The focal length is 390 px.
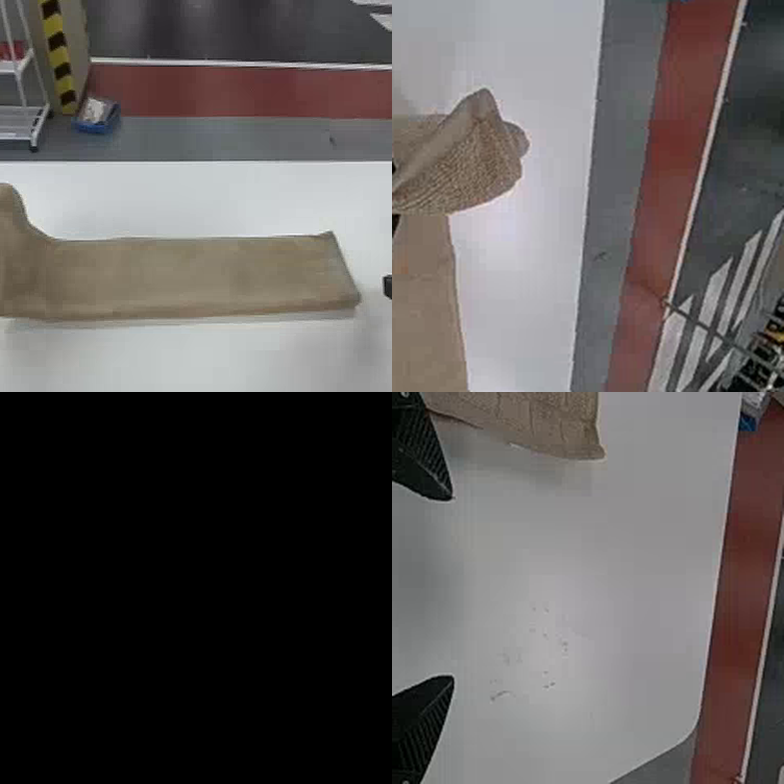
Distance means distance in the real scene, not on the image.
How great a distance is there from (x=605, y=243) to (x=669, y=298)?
4.969 ft

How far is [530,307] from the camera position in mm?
627

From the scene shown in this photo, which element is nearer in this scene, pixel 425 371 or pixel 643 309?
pixel 425 371

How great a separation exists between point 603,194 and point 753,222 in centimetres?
348.1

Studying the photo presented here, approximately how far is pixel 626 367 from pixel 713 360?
11.154 ft

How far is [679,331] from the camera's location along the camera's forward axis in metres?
4.509

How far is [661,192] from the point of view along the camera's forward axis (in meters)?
2.876

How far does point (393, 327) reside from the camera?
39.6cm

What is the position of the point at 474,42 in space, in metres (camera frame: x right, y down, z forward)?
(-0.113, -0.153, 0.380)

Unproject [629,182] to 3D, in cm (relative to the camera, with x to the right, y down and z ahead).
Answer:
(23.9, -8.3, 246.7)

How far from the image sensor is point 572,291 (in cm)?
70.8

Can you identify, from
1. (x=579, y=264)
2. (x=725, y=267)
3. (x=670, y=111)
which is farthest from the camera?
(x=725, y=267)

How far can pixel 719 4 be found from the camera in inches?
97.58

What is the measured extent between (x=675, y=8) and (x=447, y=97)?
2.060 metres

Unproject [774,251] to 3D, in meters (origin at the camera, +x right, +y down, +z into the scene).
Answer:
(2.952, 0.896, 6.773)

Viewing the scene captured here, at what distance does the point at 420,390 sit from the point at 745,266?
5745 millimetres

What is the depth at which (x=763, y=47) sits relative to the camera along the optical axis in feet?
10.713

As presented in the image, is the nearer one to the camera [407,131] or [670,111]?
[407,131]

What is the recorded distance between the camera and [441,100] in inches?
14.74

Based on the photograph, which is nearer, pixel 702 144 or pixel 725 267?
pixel 702 144

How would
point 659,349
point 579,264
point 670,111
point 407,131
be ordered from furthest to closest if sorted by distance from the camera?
point 659,349 → point 670,111 → point 579,264 → point 407,131

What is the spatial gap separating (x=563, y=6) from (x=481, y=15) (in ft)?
0.375

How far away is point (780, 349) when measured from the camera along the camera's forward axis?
8485mm
